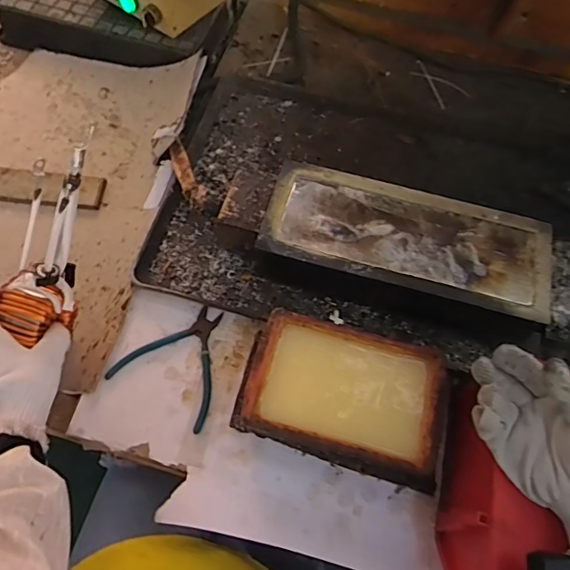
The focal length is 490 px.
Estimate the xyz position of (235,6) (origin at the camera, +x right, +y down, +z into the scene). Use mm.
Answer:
(-92, -516, 911)

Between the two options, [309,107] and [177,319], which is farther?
[309,107]

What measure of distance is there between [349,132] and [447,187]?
17.8 centimetres

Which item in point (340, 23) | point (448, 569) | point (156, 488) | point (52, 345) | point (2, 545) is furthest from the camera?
point (340, 23)

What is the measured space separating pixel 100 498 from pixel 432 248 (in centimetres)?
50.6

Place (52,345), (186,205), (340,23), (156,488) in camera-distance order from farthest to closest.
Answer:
(340,23) → (186,205) → (156,488) → (52,345)

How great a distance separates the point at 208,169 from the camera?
730 millimetres

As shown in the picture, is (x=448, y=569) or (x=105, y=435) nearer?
(x=448, y=569)

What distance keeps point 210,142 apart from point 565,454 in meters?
0.609

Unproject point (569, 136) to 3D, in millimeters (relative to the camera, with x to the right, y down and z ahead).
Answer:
(468, -244, 809)

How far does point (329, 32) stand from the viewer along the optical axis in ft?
2.938

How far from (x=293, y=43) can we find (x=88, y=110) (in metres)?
0.375

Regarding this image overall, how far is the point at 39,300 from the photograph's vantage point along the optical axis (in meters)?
0.536

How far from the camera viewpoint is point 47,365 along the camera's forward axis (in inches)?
19.93

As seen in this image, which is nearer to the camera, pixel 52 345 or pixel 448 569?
pixel 448 569

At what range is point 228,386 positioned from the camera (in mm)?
584

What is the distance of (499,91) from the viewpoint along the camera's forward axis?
0.870 metres

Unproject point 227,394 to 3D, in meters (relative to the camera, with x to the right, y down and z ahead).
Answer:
(-0.067, 0.129, 0.579)

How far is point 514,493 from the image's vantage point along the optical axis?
0.433m

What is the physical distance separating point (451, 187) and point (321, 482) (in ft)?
1.490

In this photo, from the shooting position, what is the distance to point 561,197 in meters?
0.742

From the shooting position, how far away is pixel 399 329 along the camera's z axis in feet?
2.051

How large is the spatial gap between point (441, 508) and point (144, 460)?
33.0 cm
